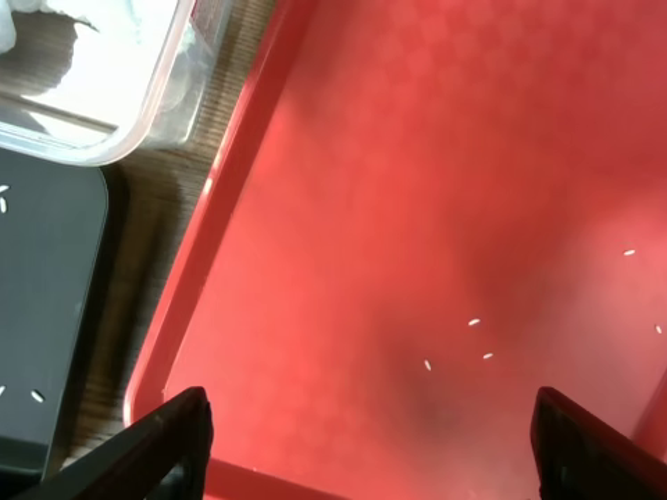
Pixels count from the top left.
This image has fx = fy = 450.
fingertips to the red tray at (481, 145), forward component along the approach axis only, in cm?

To be level with the red tray at (481, 145), the gripper must still advance 16.6 cm.

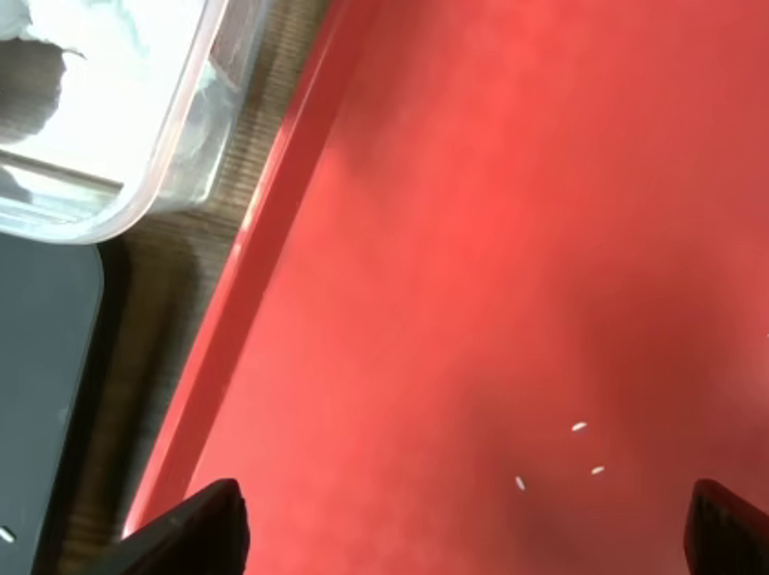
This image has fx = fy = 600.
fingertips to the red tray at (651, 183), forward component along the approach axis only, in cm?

To be level with the red tray at (651, 183), the gripper must still advance 17.5 cm.

